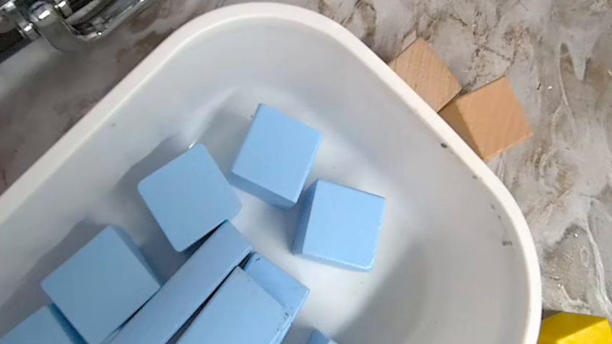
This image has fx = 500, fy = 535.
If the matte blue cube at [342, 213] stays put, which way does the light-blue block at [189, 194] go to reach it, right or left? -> right
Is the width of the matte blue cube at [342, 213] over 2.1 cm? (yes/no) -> Yes
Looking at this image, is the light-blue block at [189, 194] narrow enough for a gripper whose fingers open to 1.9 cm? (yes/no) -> No
